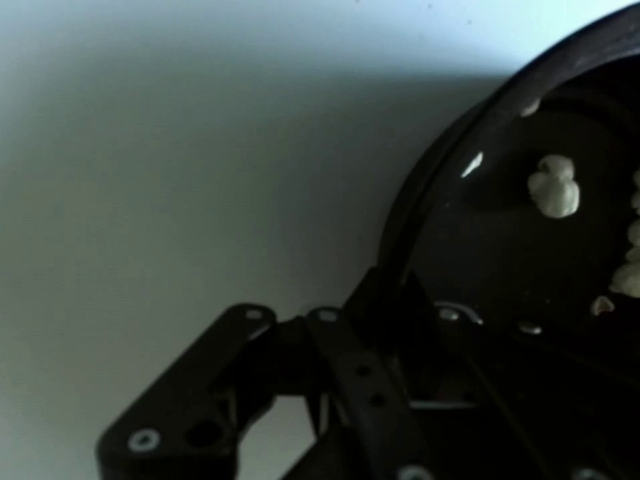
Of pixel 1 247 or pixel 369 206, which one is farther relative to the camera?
pixel 369 206

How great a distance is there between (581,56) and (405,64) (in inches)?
2.32

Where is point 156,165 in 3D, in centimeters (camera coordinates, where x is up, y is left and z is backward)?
(2.5, 5.4, -15.8)

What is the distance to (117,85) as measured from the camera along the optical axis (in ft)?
0.477

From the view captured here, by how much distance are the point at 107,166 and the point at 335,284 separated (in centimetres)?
9.5

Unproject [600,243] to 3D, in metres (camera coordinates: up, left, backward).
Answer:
(-0.002, -0.118, -0.215)

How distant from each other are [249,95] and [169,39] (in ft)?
0.095

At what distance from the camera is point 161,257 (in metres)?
0.171

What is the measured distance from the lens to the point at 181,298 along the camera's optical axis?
17.9cm

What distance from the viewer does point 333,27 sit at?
0.157 m

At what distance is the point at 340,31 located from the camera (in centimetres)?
15.8

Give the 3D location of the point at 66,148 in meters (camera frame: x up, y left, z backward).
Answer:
(0.029, 0.079, -0.148)

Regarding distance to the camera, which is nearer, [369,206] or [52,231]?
[52,231]

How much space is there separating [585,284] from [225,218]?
0.160 meters

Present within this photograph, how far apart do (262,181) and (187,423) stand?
9.9 cm

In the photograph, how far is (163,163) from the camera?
0.520 ft

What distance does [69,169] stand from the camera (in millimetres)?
151

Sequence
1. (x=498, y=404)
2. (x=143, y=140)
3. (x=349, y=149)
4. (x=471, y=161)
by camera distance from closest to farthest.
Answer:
1. (x=498, y=404)
2. (x=471, y=161)
3. (x=143, y=140)
4. (x=349, y=149)

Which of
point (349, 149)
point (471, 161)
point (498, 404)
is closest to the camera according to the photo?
point (498, 404)

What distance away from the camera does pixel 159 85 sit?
0.149 meters

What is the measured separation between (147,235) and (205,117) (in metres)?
0.045

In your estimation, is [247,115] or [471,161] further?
[247,115]

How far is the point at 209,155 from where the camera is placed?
162mm
